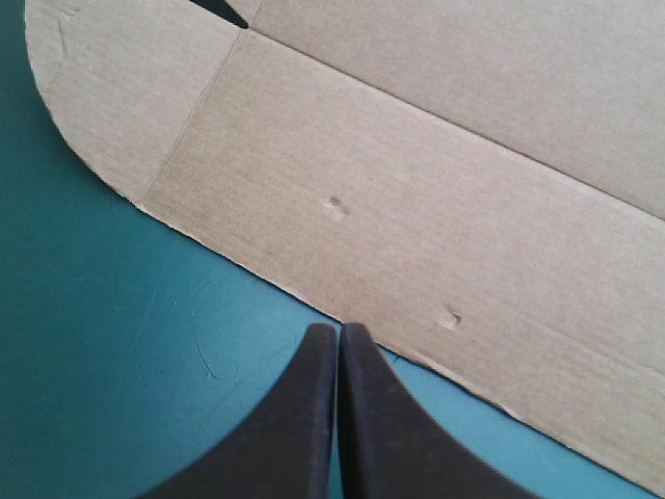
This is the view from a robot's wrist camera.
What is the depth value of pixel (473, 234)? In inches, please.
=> About 9.0 inches from the camera.
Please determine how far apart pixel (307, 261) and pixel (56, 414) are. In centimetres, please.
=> Just about 11.6 centimetres.
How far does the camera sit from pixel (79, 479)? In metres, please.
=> Somewhere near 0.196 metres.
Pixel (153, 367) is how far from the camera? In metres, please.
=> The camera is 0.213 metres from pixel (153, 367).
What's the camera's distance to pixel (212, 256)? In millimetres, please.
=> Around 226 millimetres.
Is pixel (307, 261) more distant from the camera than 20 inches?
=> no
